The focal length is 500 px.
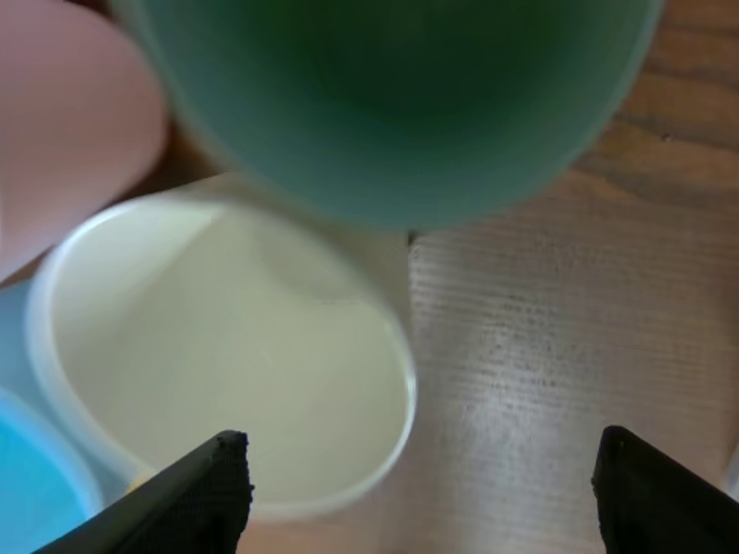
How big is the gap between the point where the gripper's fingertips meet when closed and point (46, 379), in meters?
0.088

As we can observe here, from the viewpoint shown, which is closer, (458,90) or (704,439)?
(458,90)

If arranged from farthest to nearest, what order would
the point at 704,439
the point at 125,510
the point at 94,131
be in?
the point at 704,439
the point at 94,131
the point at 125,510

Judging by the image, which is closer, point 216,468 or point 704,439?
point 216,468

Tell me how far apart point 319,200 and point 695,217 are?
0.440 feet

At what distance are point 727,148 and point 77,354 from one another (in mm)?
185

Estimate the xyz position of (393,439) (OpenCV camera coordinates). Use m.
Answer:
(0.006, 0.037, 0.114)

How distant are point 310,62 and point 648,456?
13.5cm

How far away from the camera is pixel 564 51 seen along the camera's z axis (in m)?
0.139

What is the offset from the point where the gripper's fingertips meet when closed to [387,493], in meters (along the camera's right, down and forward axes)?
(0.001, 0.065, 0.134)

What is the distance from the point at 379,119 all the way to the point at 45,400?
4.54 inches

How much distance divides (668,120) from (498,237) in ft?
0.205

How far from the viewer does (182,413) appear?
0.130 metres

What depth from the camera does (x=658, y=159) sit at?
0.148m

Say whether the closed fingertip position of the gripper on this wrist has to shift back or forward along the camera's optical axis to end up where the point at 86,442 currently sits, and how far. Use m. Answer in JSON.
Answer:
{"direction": "forward", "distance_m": 0.027}

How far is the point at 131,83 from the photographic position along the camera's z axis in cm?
15.1

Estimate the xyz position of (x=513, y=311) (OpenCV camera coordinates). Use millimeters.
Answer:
(53, 13, 179)

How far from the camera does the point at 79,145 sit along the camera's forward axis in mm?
123

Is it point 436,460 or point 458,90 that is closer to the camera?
point 458,90

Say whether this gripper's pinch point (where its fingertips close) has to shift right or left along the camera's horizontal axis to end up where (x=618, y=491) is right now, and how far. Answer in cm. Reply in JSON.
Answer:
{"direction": "right", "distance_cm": 3.6}

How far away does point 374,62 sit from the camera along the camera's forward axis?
0.492 ft

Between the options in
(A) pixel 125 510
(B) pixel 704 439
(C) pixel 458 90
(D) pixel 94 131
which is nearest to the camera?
(A) pixel 125 510

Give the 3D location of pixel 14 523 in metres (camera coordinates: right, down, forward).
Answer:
(-0.103, 0.072, 0.153)

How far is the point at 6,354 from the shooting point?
0.123 metres

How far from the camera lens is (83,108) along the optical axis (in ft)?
0.412

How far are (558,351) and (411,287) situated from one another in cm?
6.1

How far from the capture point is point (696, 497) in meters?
0.062
